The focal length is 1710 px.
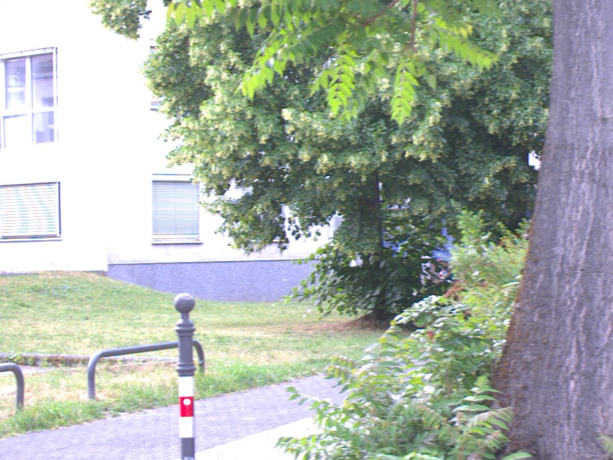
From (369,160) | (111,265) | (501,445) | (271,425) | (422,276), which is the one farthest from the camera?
(111,265)

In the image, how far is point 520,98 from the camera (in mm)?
22401

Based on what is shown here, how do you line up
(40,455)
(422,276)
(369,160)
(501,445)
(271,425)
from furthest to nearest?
1. (422,276)
2. (369,160)
3. (271,425)
4. (40,455)
5. (501,445)

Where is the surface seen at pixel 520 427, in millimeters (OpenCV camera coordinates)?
(838, 771, 6664)

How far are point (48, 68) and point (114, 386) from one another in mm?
26955

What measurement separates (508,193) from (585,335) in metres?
15.6

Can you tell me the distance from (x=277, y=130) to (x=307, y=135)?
631 mm

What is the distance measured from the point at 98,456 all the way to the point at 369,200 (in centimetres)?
1250

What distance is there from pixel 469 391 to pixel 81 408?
595 cm

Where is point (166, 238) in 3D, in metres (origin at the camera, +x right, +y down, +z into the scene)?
(-3.20, 0.19, 39.17)

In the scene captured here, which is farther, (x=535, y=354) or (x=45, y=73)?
(x=45, y=73)

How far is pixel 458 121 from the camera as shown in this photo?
2177 centimetres

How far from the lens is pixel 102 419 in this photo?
497 inches

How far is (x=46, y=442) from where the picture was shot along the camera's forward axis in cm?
1141

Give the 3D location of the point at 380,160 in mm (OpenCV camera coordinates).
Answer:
(941, -876, 21605)

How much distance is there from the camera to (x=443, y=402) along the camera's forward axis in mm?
7482

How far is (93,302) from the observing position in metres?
32.2

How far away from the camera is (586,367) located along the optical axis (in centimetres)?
672

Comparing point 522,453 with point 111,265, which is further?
point 111,265

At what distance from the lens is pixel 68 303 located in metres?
31.7

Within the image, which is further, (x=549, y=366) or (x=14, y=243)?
(x=14, y=243)

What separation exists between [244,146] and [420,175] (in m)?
2.35

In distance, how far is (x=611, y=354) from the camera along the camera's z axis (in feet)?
22.0
